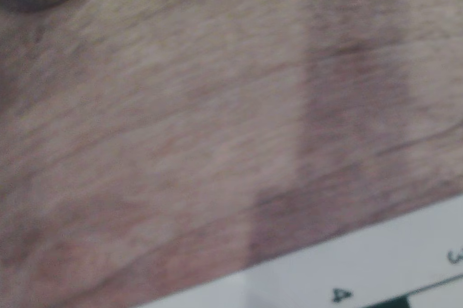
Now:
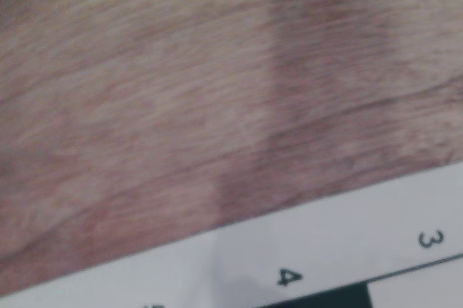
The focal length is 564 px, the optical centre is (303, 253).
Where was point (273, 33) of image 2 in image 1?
[313, 88]
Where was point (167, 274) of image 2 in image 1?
[235, 299]
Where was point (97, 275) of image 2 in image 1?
[172, 303]
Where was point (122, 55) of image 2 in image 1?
[180, 112]
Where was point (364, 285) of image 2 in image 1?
[405, 298]
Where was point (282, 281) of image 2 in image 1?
[335, 298]
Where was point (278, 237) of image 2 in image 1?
[329, 263]
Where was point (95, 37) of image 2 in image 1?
[154, 96]
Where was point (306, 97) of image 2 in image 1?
[345, 143]
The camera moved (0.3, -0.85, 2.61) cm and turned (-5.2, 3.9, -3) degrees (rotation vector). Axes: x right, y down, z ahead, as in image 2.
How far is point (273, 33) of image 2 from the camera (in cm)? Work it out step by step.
Match in image 1: (313, 88)
Lens distortion: too large to triangulate
Estimated depth ≈ 15.1 cm
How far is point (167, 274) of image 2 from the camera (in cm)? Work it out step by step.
Match in image 1: (235, 299)
Lens distortion: small
Without the rotation = (235, 299) rotated by (5.2, -3.9, 3) degrees = (195, 243)
Disparity in y = 243 - 274 = -31 px
Pixels from centre = 243 - 253 = -10 px
Depth = (focal length * move down - pixels from centre * move ahead) / disparity = (564 * (-0.85) - (-10) * 2.61) / (-31) = (-479.4 - (-26.1)) / (-31) = -453.3 / (-31) = 14.6 cm
